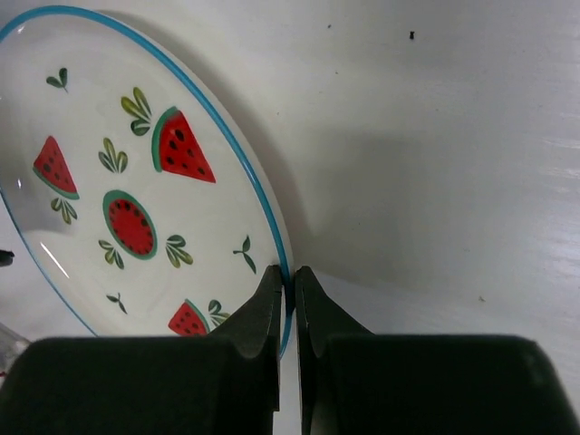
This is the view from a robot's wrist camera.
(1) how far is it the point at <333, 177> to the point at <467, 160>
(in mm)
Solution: 45 mm.
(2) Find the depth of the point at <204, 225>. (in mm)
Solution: 165 mm.
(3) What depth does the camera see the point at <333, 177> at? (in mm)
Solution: 130 mm.
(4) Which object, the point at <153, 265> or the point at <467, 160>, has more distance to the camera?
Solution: The point at <153, 265>.
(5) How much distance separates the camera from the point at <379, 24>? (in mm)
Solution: 104 mm.
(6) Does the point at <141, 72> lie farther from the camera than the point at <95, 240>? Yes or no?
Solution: No.
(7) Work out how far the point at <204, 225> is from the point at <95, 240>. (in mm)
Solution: 97 mm.
